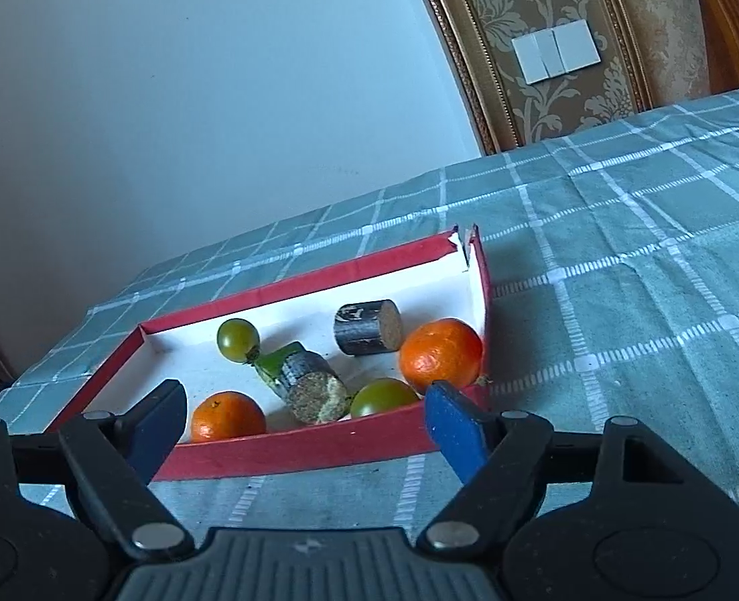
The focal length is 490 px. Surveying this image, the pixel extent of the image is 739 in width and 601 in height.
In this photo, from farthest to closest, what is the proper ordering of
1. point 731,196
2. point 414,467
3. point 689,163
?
point 689,163
point 731,196
point 414,467

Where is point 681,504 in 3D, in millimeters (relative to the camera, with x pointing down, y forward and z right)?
(31, 61, 48)

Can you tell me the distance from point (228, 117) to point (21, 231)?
1.808 ft

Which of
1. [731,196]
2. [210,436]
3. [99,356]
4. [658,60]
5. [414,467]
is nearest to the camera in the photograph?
[414,467]

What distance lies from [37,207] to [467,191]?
2.979 ft

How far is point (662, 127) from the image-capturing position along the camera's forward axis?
52.0cm

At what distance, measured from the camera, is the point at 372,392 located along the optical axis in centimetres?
24.3

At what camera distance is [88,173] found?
2.951 ft

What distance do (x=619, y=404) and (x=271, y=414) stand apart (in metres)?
0.21

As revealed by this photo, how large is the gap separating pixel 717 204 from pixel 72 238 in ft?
3.65

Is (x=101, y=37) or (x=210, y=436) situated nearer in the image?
(x=210, y=436)

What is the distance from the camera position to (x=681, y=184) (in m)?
0.38

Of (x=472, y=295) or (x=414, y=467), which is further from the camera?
(x=472, y=295)

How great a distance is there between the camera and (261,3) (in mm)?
800

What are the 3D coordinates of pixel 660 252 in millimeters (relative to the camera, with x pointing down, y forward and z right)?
(-29, 305, 204)

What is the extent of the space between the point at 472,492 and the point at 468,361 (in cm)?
18.3

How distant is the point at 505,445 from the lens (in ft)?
0.28

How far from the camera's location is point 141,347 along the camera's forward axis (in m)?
0.44

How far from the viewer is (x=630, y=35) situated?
80.8cm

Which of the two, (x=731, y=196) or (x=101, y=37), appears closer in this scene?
(x=731, y=196)

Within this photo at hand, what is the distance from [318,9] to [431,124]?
0.31m

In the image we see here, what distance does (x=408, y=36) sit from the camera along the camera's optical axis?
33.22 inches

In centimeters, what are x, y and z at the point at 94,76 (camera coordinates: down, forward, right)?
(-44.9, 82.6, -54.5)
